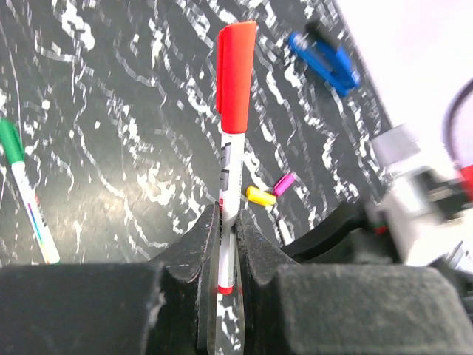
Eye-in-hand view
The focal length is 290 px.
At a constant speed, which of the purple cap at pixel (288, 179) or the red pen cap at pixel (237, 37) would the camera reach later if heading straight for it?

The purple cap.

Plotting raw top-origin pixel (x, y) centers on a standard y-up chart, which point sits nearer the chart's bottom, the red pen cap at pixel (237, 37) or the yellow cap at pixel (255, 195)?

The red pen cap.

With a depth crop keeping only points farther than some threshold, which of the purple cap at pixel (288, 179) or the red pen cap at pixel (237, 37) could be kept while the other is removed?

The purple cap.

